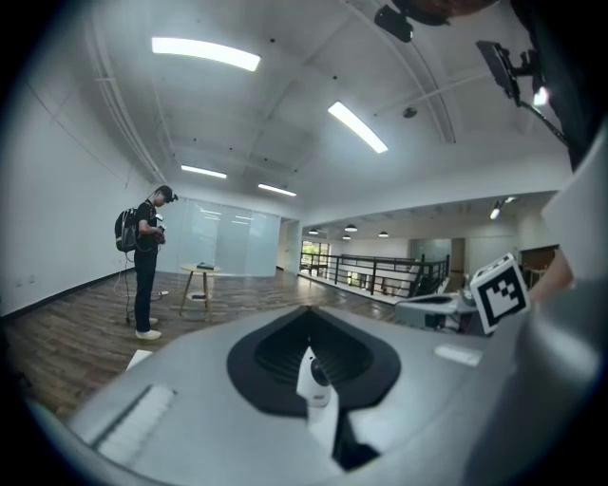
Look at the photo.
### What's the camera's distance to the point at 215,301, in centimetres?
Maybe 211.3 cm.

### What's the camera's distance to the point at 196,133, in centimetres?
Maybe 239.0 cm.

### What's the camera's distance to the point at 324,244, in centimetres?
Maybe 551.5 cm.

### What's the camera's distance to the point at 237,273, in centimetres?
Maybe 412.0 cm.

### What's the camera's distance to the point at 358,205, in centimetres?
Maybe 367.7 cm.

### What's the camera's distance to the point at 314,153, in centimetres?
Maybe 330.1 cm.

